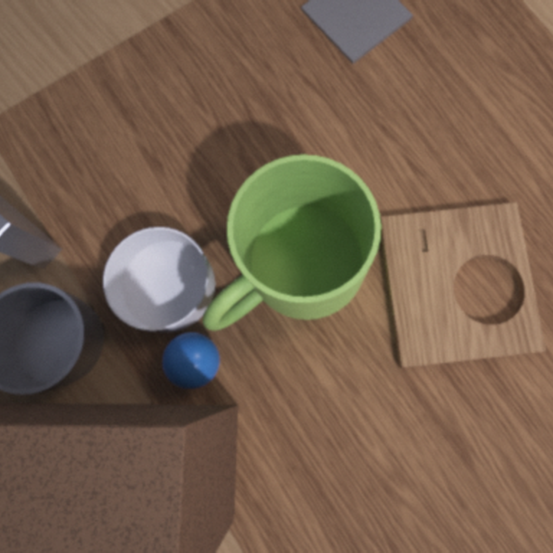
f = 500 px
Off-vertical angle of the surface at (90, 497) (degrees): 90 degrees
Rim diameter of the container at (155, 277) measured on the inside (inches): 2.5 inches
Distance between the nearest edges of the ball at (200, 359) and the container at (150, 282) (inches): 0.2 inches
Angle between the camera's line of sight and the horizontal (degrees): 78 degrees
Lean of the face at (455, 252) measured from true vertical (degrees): 90 degrees
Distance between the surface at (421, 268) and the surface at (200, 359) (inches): 6.2 inches
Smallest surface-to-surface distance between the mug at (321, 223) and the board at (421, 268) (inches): 0.5 inches
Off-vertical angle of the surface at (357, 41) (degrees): 90 degrees
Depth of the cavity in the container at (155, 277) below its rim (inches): 1.0 inches
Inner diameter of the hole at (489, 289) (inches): 1.9 inches
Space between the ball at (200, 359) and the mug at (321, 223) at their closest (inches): 0.5 inches
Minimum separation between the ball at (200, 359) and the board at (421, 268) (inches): 4.6 inches
